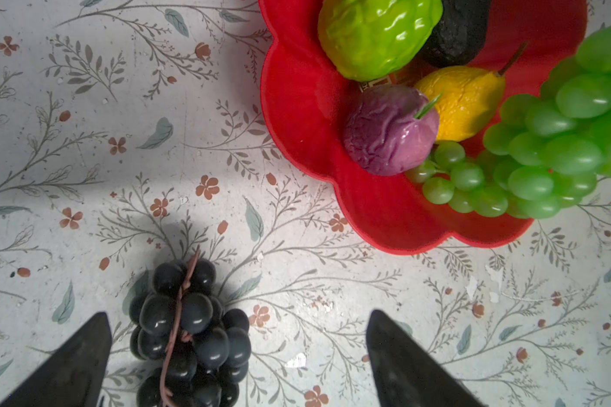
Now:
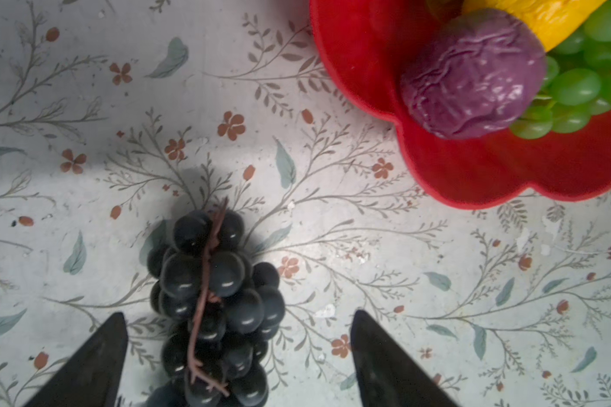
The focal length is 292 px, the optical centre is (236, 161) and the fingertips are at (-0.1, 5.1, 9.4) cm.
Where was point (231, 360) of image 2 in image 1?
[201, 399]
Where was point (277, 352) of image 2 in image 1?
[251, 405]
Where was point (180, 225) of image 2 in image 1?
[159, 271]
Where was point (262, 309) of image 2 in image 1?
[228, 345]
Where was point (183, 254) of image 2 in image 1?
[160, 295]
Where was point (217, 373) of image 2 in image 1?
out of view
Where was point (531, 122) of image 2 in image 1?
[438, 189]
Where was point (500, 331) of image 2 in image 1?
[466, 381]
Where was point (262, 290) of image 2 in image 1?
[230, 330]
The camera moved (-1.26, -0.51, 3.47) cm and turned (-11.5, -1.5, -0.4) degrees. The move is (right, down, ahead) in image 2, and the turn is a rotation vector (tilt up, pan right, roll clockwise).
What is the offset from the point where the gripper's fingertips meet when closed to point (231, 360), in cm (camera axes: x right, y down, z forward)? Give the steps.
In image 1: (201, 399)
Lens distortion: small
Without the rotation = (201, 399) rotated by (11.5, 1.5, 0.4) degrees = (211, 314)
Disparity in y = 314 − 360 = -46 px
Pixels from centre = 314 − 161 = 153 px
Depth = (focal length × move down − pixels from centre × move ahead) ÷ disparity = (292 × (-0.51) − 153 × 3.47) ÷ (-46) = (-148.92 − 530.91) ÷ (-46) = -679.83 ÷ (-46) = 14.8 cm
Right of the camera ≈ -0.3 cm
Down from the camera ≈ 9.5 cm
Offset = (right, down, depth) − fingertips = (-0.3, 9.5, 14.8) − (-0.1, 5.1, 9.4) = (-0.2, 4.4, 5.4) cm
Between the fingers? no
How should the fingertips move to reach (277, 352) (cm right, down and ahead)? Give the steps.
In image 1: (251, 405)
Lens distortion: small
Without the rotation = (251, 405) rotated by (11.5, 1.5, 0.4) degrees = (255, 319)
Disparity in y = 319 − 352 = -33 px
Pixels from centre = 319 − 161 = 158 px
Depth = (focal length × move down − pixels from centre × move ahead) ÷ disparity = (292 × (-0.51) − 158 × 3.47) ÷ (-33) = (-148.92 − 548.26) ÷ (-33) = -697.18 ÷ (-33) = 21.1 cm
Right of the camera ≈ 2.9 cm
Down from the camera ≈ 12.9 cm
Offset = (right, down, depth) − fingertips = (2.9, 12.9, 21.1) − (-0.1, 5.1, 9.4) = (3.0, 7.8, 11.7) cm
Between the fingers? no
